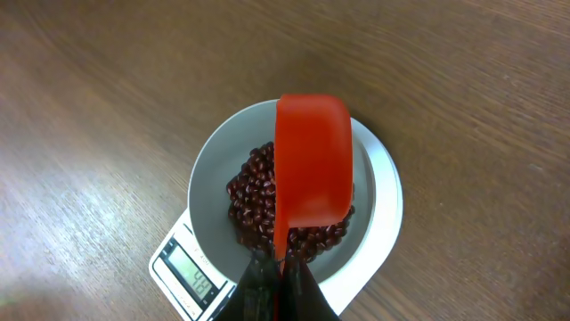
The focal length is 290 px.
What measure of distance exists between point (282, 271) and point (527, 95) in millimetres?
258

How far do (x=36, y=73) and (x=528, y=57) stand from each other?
58.7 centimetres

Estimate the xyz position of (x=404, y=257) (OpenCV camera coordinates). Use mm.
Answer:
(95, 76, 224)

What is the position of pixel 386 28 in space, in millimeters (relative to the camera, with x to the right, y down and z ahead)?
(99, -125, 275)

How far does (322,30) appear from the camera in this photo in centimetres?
29.4

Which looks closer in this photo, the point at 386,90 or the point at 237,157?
the point at 237,157

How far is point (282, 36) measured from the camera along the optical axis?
0.31m

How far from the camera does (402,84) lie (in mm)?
257

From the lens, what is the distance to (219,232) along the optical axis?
20.3cm

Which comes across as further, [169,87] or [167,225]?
[169,87]

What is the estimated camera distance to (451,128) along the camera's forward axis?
0.777 ft

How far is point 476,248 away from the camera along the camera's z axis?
0.697ft

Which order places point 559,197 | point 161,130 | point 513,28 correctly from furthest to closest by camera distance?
point 161,130 → point 513,28 → point 559,197

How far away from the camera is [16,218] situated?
35.6 centimetres

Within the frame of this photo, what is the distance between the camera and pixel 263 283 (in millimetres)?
70

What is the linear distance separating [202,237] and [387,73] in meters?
0.21

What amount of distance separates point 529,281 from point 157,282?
29.6 centimetres
